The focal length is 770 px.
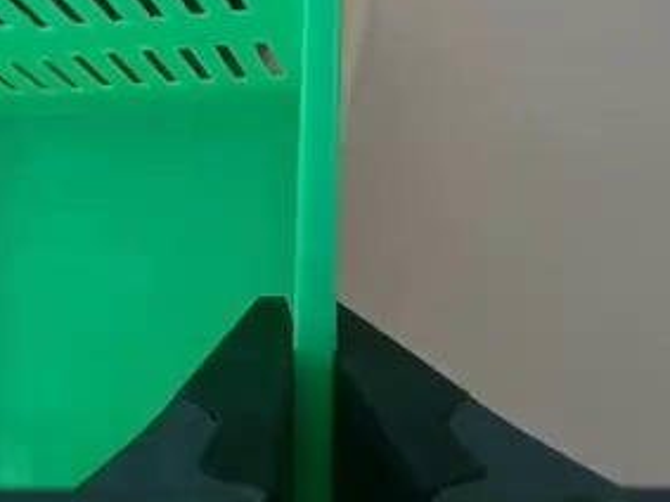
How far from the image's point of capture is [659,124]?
0.41m

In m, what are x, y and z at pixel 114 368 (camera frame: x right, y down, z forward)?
(-0.050, 0.026, 0.170)

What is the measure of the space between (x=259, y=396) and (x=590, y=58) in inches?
15.50

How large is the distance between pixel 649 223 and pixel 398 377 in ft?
1.14

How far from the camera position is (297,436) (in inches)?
3.64

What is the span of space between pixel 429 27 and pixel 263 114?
294 mm

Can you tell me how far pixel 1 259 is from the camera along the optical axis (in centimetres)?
17.7

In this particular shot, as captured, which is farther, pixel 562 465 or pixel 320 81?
pixel 320 81

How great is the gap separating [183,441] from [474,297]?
0.34 metres

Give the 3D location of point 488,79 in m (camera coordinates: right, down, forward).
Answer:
(0.082, -0.094, 0.427)

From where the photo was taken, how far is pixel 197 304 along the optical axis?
0.554ft

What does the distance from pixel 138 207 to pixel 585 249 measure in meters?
0.28

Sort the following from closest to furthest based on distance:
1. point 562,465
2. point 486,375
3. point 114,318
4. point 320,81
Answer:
point 562,465, point 320,81, point 114,318, point 486,375

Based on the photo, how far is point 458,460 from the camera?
0.213ft

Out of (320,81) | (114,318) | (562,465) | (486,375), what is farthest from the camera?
(486,375)

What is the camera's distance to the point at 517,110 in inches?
16.53

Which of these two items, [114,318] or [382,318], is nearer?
[114,318]

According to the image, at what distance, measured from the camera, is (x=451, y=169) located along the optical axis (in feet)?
1.36

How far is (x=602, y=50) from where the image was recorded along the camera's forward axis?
0.42m

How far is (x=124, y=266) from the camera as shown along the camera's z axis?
17.3 centimetres

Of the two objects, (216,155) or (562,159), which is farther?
(562,159)

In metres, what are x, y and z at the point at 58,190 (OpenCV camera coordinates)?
(-0.067, -0.014, 0.177)

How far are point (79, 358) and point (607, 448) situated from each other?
10.86 inches
